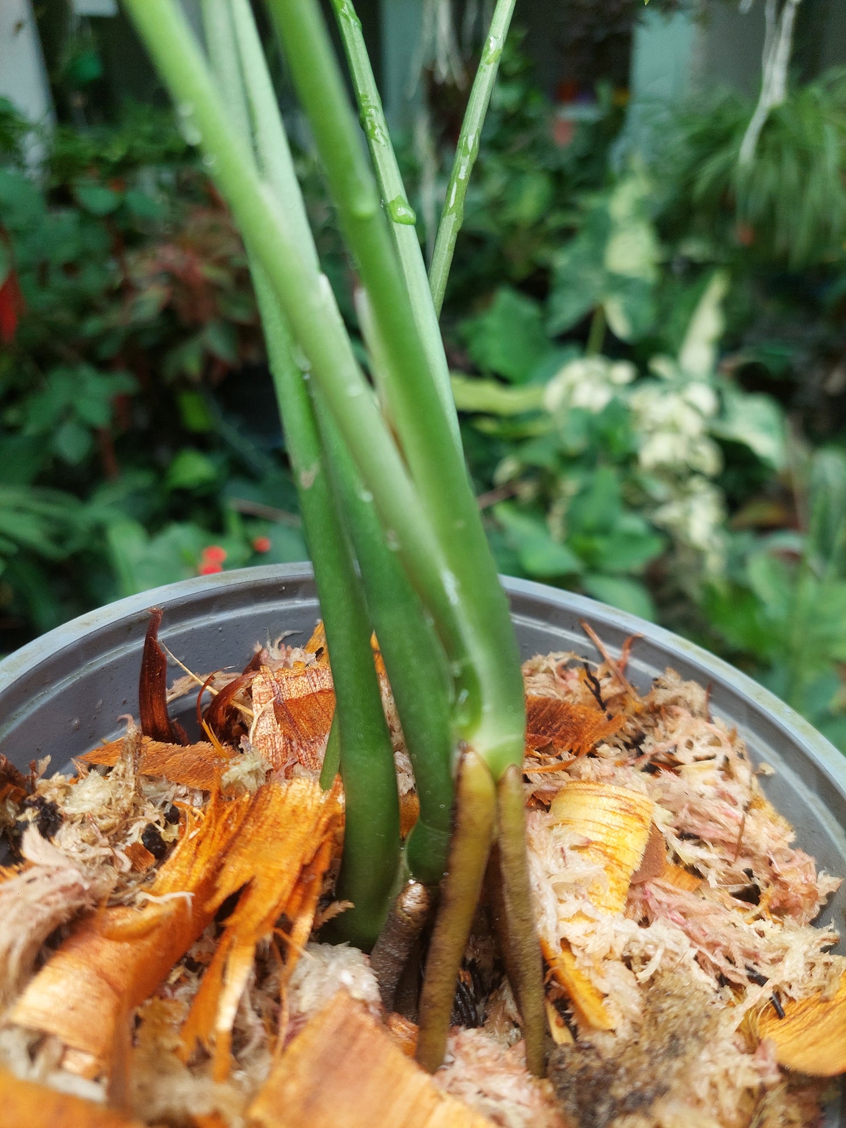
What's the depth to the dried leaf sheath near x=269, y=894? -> 16.8 centimetres
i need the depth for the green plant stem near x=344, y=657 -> 16.7 centimetres
